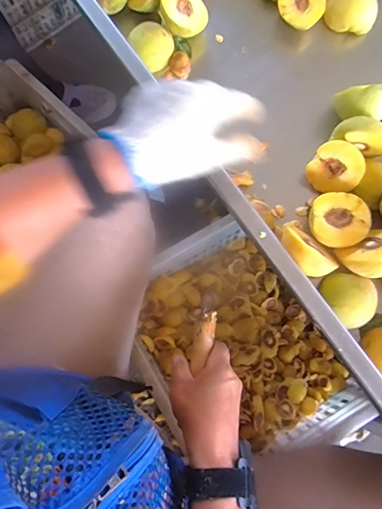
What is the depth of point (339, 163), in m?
0.44
